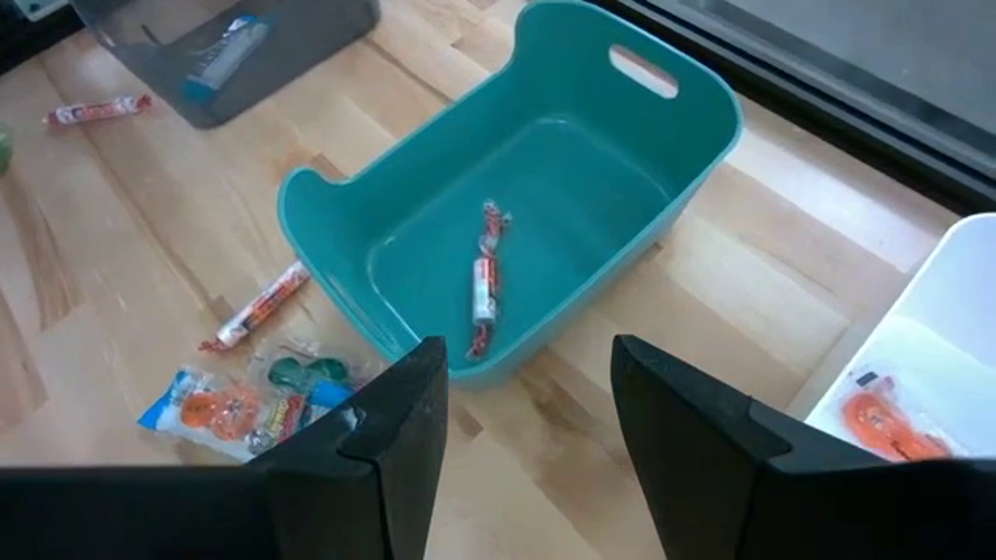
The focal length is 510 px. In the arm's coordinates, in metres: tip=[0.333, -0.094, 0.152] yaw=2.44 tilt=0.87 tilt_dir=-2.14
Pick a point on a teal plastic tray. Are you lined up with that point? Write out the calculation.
Teal plastic tray: pixel (565, 142)
Spot straight below the gripper: (570, 467)
Offset right in the image ≈ 0.010 m
Offset up in the image ≈ 0.197 m
Image right, in the arm's axes = (cos(yaw), sin(yaw)) = (cos(2.44), sin(2.44)) = (-0.764, 0.645)
Image up, in the arm's axes = (-sin(yaw), cos(yaw)) = (-0.645, -0.764)
Move = offset right * image right + offset up * image up = 0.010 * (-0.764, 0.645) + 0.197 * (-0.645, -0.764) = (-0.135, -0.144) m
Target = tip + move = (0.333, -0.094) + (-0.135, -0.144) = (0.198, -0.238) m
Length of the move = sqrt((-0.135)^2 + (-0.144)^2) = 0.197 m
Lined up (within 0.02 m)? 0.197 >= 0.02, so no
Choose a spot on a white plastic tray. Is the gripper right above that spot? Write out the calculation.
White plastic tray: pixel (928, 347)
Spot straight below the gripper: (570, 467)
Offset right in the image ≈ 0.178 m
Offset up in the image ≈ 0.051 m
Image right, in the arm's axes = (cos(yaw), sin(yaw)) = (cos(2.44), sin(2.44)) = (-0.764, 0.645)
Image up, in the arm's axes = (-sin(yaw), cos(yaw)) = (-0.645, -0.764)
Move = offset right * image right + offset up * image up = 0.178 * (-0.764, 0.645) + 0.051 * (-0.645, -0.764) = (-0.169, 0.076) m
Target = tip + move = (0.333, -0.094) + (-0.169, 0.076) = (0.164, -0.018) m
Length of the move = sqrt((-0.169)^2 + 0.076^2) = 0.185 m
Lined up (within 0.02 m)? 0.185 >= 0.02, so no
